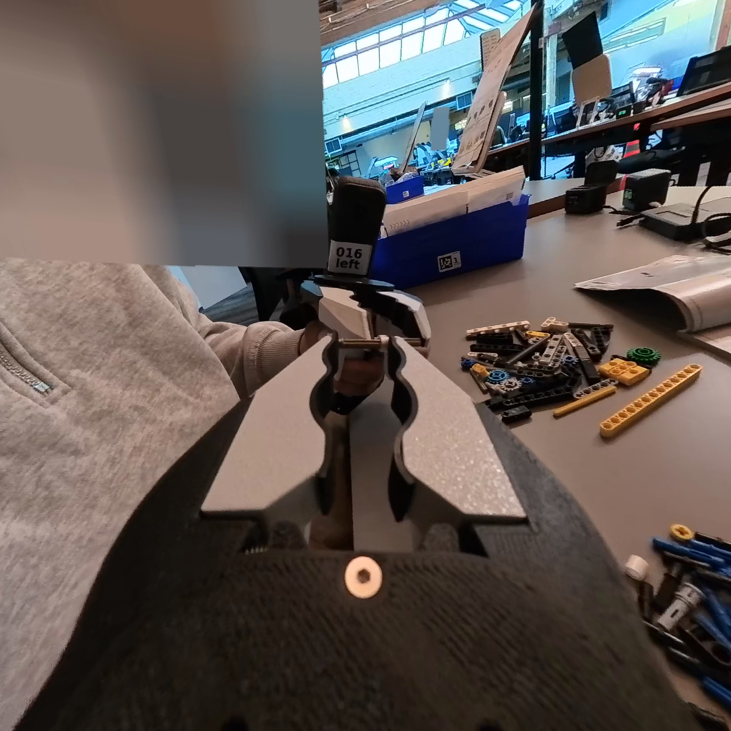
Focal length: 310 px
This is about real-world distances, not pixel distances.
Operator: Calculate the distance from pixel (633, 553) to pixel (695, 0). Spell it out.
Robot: seven hundred sixty-nine centimetres
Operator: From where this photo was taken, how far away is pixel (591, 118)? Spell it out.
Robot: two hundred eighteen centimetres
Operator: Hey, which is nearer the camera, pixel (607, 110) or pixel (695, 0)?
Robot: pixel (607, 110)
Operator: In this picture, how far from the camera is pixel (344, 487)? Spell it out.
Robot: twenty-five centimetres
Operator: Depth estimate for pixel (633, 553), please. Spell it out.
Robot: sixteen centimetres
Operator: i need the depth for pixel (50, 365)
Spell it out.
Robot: eighteen centimetres
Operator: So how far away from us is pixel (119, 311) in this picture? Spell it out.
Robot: twenty-two centimetres
